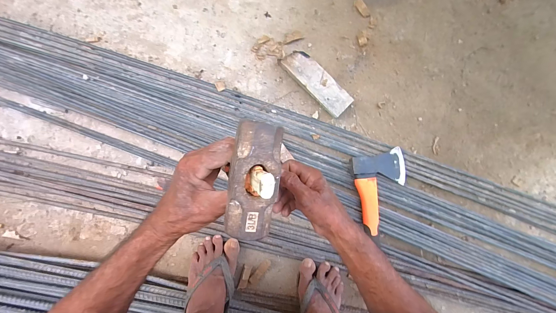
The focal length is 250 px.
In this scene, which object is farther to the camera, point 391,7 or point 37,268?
point 391,7

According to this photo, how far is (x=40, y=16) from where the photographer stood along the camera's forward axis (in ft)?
2.02

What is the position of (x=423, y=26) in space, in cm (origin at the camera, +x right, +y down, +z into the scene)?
(35.5, -31.6, 61.1)

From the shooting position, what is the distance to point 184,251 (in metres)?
0.59

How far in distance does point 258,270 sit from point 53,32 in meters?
0.76

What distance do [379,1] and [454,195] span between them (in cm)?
51.5

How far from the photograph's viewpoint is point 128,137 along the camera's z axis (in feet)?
1.97

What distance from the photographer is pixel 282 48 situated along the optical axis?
24.00 inches

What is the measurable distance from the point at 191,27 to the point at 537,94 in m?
0.88

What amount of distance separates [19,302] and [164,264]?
0.28m

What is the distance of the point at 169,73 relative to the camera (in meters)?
0.60

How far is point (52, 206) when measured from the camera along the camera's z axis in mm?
588

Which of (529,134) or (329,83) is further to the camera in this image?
(529,134)

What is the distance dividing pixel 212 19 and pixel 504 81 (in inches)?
29.76

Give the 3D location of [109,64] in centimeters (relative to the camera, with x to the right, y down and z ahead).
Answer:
(-39.8, -21.6, 59.2)

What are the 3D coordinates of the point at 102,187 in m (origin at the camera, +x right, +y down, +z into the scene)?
(-0.404, 0.072, 0.579)

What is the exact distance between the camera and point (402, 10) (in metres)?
0.62

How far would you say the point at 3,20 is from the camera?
61.0 cm

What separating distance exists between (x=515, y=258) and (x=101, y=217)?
100.2 cm

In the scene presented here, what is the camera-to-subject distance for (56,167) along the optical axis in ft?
1.95
